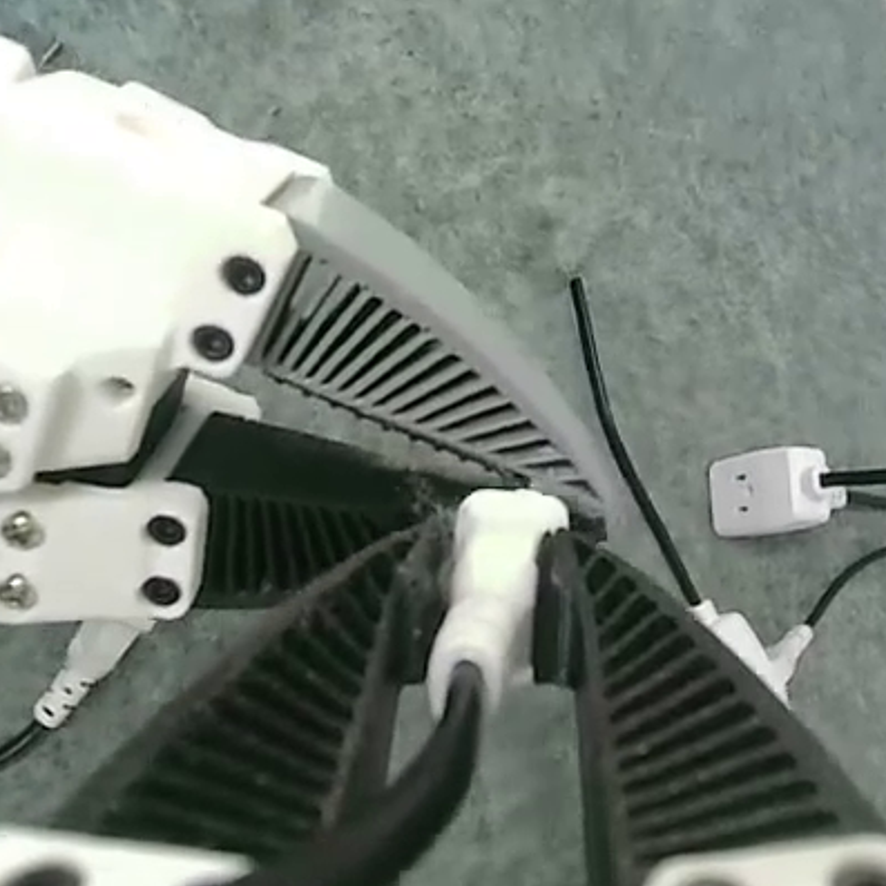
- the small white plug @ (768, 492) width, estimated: 30 mm
